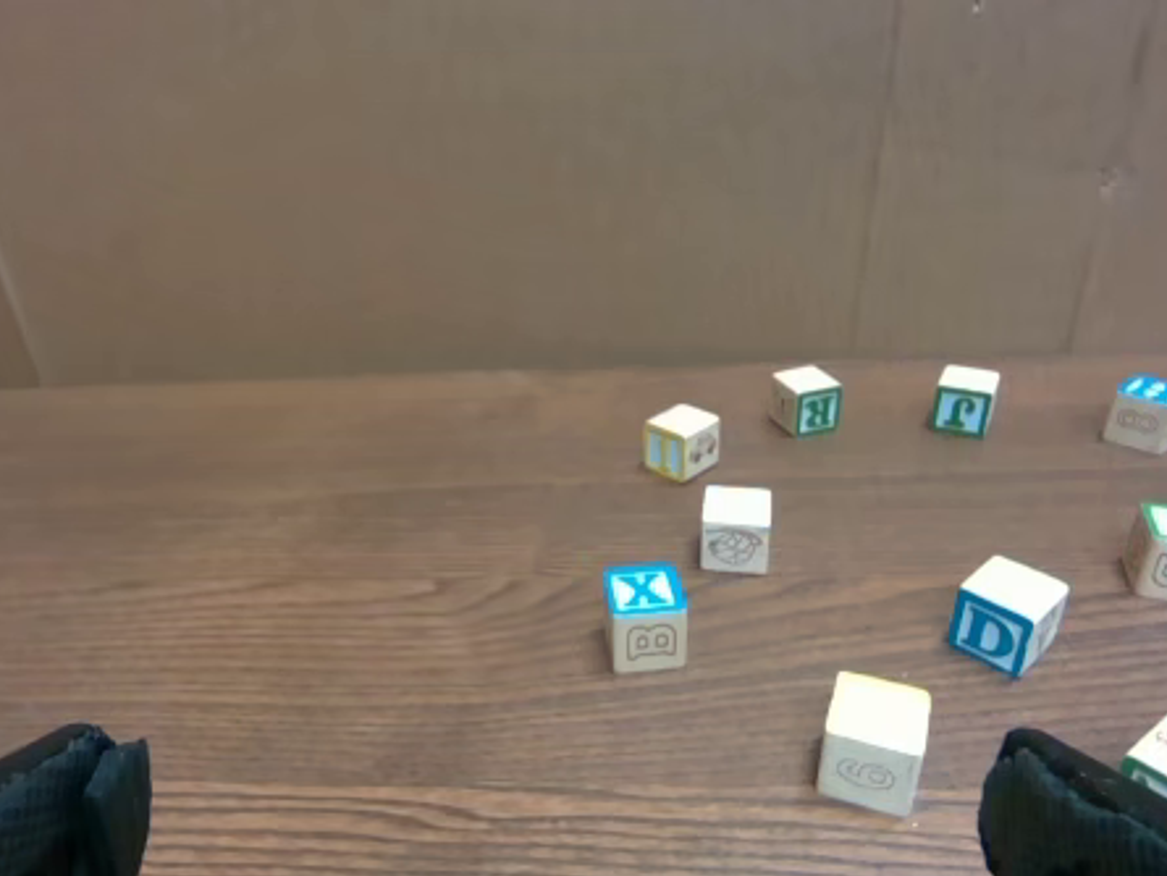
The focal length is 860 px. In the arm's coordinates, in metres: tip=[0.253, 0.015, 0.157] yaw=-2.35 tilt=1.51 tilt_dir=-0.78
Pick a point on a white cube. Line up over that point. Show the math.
White cube: at (735, 507)
Where the gripper would land: below the picture
Offset right in the picture ≈ 0.087 m
Offset up in the picture ≈ 0.263 m
Picture right, in the arm's axes = (cos(yaw), sin(yaw)) = (cos(-2.35), sin(-2.35)) = (-0.703, -0.711)
Picture up, in the arm's axes = (-sin(yaw), cos(yaw)) = (0.711, -0.703)
Move = offset right · picture right + offset up · picture up = 0.087 · (-0.703, -0.711) + 0.263 · (0.711, -0.703) = (0.126, -0.247) m
Goal = tip + move = (0.253, 0.015) + (0.126, -0.247) = (0.379, -0.232) m
Distance to move = √(0.126² + (-0.247)²) = 0.277 m
Lined up before moving (within 0.02 m)? 0.277 ≥ 0.02, so no
